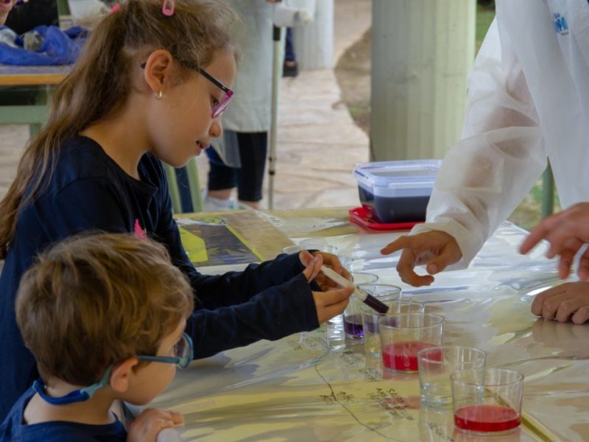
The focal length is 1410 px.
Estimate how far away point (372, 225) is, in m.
2.438
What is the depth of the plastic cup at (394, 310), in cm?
173.2
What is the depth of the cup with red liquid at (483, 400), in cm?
147.3
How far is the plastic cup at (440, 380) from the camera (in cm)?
154.4
